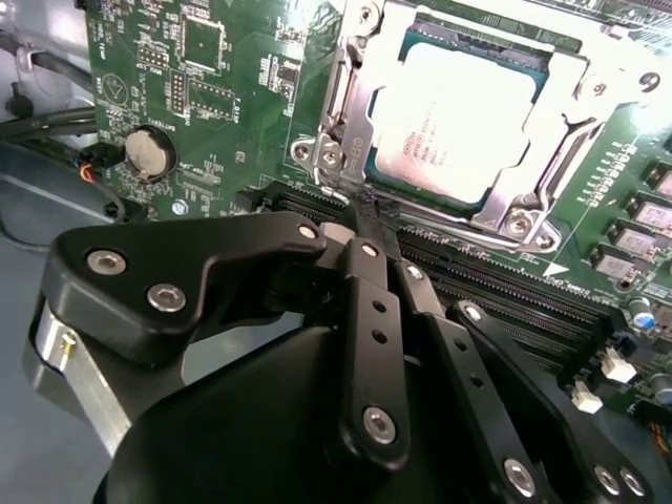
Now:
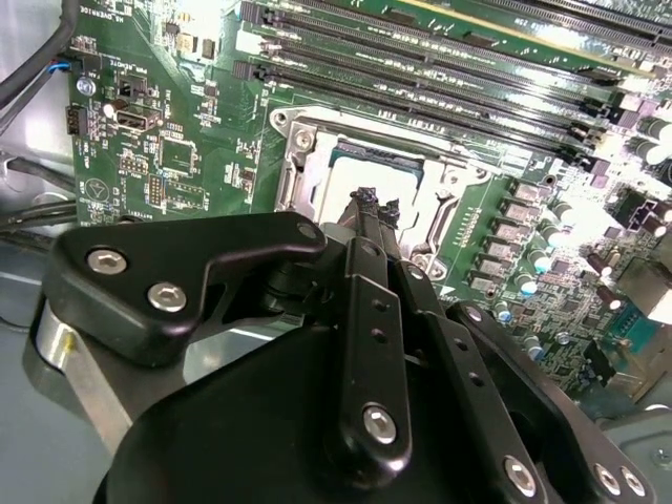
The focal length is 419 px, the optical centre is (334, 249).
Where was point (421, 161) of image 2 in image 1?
[547, 56]
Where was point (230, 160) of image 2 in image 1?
[267, 51]
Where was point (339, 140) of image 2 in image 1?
[418, 16]
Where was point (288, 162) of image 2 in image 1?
[341, 51]
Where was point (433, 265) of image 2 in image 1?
[540, 228]
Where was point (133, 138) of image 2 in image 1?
[151, 17]
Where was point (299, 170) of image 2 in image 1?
[356, 66]
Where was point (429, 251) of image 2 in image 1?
[538, 207]
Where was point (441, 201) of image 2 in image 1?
[570, 126]
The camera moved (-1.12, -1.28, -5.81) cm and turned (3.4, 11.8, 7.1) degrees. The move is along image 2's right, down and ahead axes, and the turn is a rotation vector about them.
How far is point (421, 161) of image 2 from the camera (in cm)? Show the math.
Same point in image 1: (547, 56)
Lens distortion: small
Corrected for the turn = (547, 56) rotated by (-3.4, -11.8, -7.1) degrees = (423, 80)
Parallax in y = 80 - 161 = -81 px
Pixels from centre = 80 - 249 = -169 px
Depth = (focal length * move down - pixels from centre * move ahead) / parallax = (419 * (-1.28) - (-169) * (-5.81)) / (-81) = (-536.32 - 981.89) / (-81) = -1518.21 / (-81) = 18.7 cm
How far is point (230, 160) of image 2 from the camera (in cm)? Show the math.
Same point in image 1: (267, 51)
Lens distortion: small
Corrected for the turn = (267, 51) rotated by (-3.4, -11.8, -7.1) degrees = (153, 85)
Parallax in x = 153 - 230 = -77 px
Pixels from centre = 153 - 334 = -181 px
Depth = (focal length * move right - pixels from centre * move ahead) / parallax = (419 * (-1.12) - (-181) * (-5.81)) / (-77) = (-469.28 - 1051.61) / (-77) = -1520.89 / (-77) = 19.8 cm
